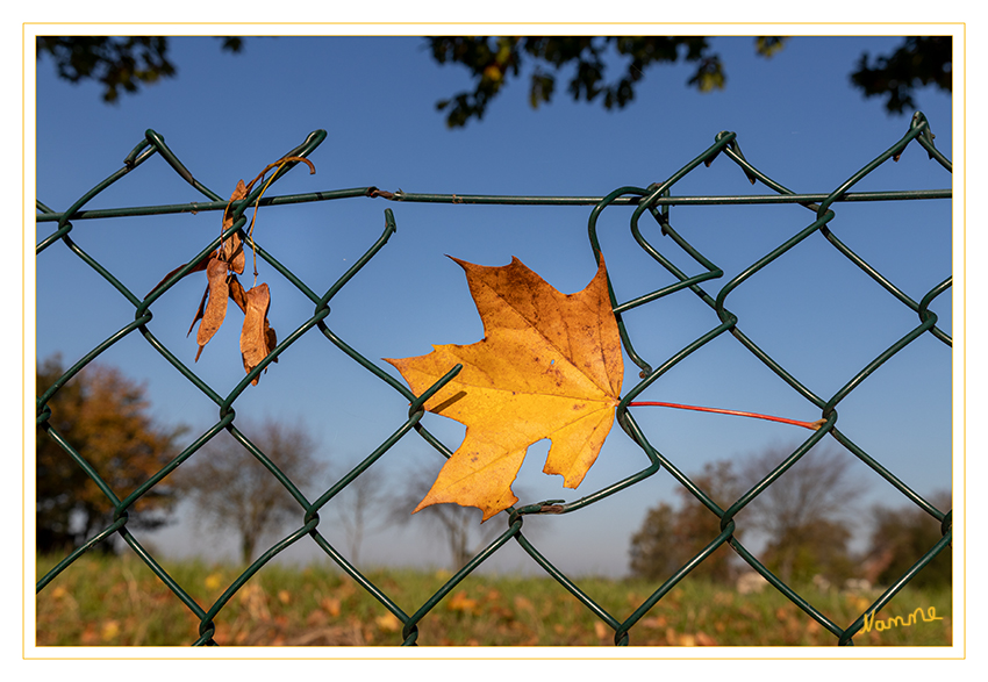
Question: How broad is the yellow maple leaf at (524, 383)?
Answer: 11.0 cm

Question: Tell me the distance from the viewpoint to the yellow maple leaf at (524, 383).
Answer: 29.5 cm

